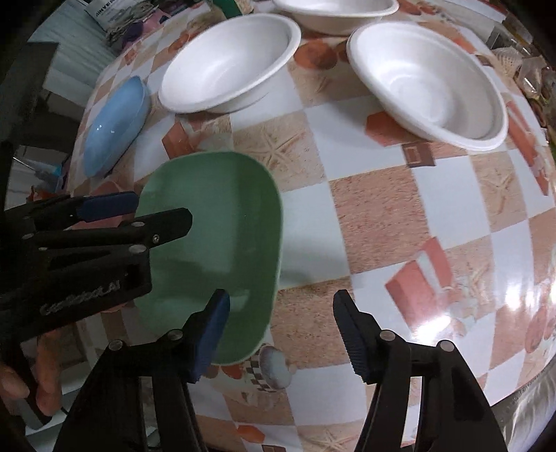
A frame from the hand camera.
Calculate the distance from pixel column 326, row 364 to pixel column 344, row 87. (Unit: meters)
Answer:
0.22 m
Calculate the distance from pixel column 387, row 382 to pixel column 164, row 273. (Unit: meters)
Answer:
0.18 m
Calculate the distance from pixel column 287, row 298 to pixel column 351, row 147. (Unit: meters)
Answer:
0.12 m
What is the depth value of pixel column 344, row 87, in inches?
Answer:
6 in
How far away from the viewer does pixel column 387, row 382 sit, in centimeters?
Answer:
4 cm
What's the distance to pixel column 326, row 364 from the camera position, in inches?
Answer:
5 in
